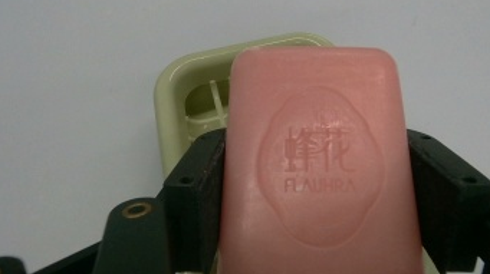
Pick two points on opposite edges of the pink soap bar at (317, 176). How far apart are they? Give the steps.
Actual span ≈ 4.5 cm
Endpoints: (224, 176), (410, 176)
Apparent span = 410 - 224 = 186 px
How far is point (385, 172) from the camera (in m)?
0.074
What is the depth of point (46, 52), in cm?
17.7
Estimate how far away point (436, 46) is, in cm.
18.7
